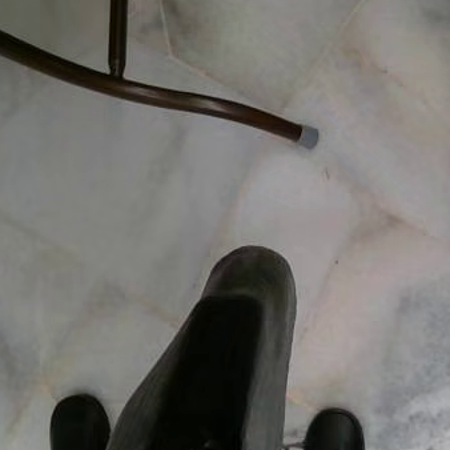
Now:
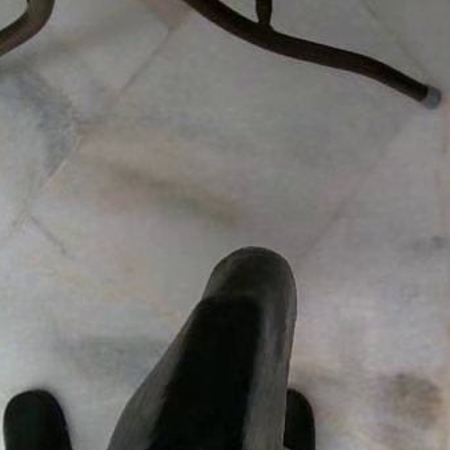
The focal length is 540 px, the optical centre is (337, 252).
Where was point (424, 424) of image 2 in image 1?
out of view
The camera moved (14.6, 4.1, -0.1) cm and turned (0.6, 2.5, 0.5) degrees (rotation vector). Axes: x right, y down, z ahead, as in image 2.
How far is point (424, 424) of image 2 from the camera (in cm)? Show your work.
In image 1: out of view, so can't triangulate
Depth by eye ≈ 62.8 cm
